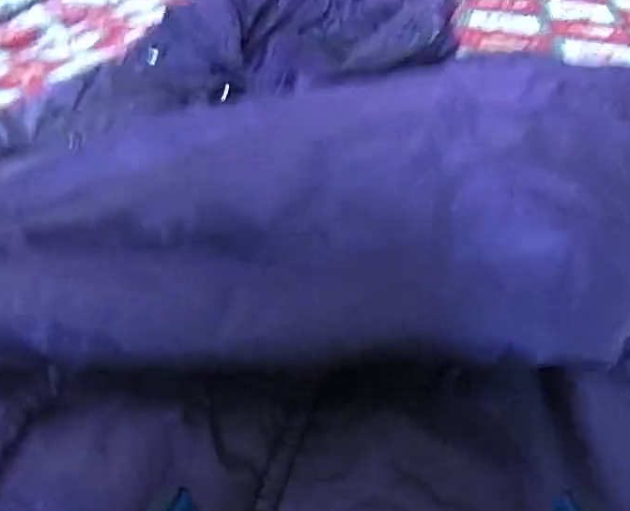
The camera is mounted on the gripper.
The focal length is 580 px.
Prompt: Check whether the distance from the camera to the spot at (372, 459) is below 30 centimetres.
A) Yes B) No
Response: A

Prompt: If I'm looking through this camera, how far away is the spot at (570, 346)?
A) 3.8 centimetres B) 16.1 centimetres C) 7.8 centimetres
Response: B

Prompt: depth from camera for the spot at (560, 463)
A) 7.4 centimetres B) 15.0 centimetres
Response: B

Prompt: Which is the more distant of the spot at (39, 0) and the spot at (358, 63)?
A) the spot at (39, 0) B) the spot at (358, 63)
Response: A

